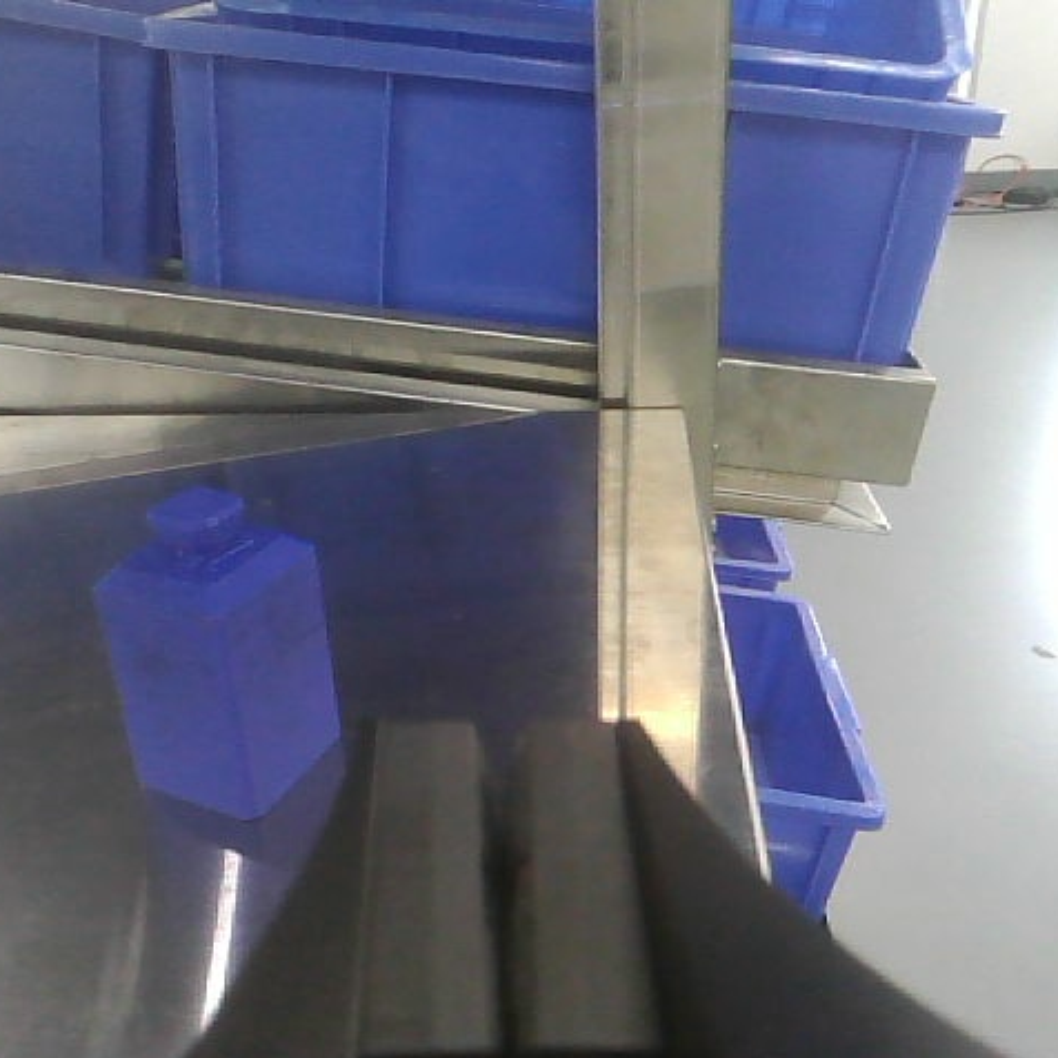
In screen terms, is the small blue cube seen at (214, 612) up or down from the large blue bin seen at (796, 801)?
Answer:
up
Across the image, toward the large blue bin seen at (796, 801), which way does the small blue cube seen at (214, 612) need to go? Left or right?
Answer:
right
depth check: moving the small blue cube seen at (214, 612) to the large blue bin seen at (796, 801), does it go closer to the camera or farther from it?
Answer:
farther
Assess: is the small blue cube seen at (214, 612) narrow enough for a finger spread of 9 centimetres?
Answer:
Yes.
